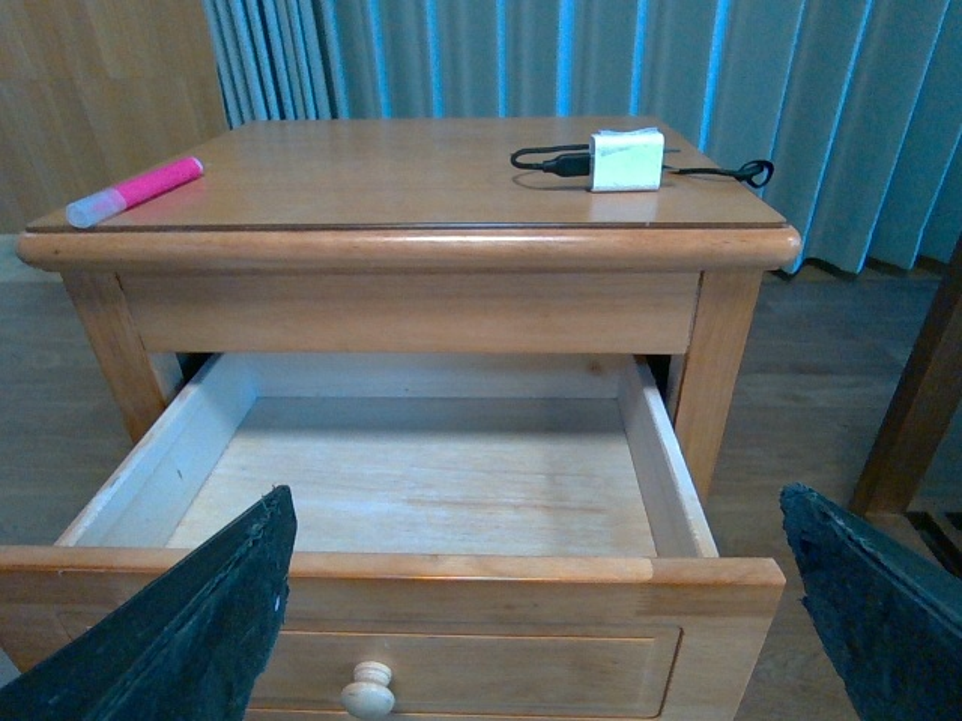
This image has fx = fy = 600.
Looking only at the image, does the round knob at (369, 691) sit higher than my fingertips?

No.

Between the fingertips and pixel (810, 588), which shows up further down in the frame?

Pixel (810, 588) is further down in the frame.

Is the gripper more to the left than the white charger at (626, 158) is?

Yes

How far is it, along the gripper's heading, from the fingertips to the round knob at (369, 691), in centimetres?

Approx. 8.6 centimetres.

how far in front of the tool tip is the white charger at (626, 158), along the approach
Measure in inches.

The white charger at (626, 158) is 13.7 inches ahead.

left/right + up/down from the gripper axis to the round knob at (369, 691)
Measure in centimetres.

Move 6.0 centimetres left and 19.7 centimetres down.

